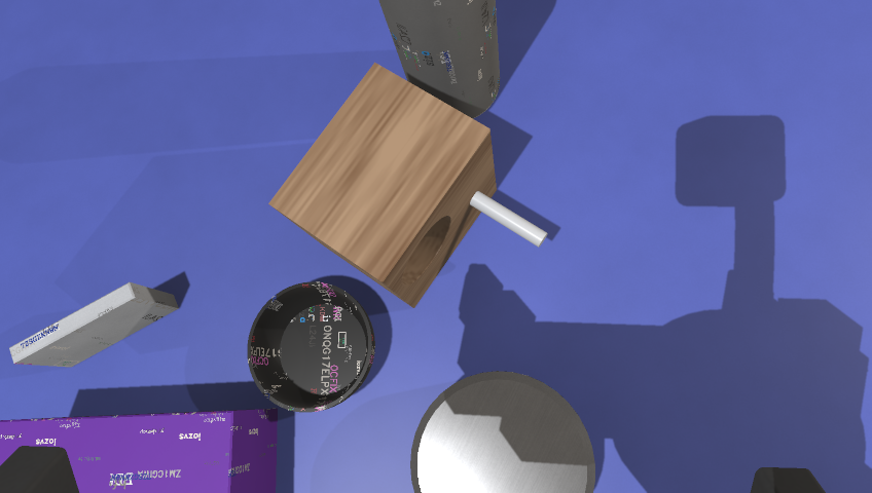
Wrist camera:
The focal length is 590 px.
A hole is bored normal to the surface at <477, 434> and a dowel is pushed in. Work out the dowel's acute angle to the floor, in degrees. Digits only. 90
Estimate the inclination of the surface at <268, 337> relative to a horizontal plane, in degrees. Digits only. 68
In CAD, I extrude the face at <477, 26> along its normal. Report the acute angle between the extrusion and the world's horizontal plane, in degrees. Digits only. 0
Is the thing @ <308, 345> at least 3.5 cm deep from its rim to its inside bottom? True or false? False
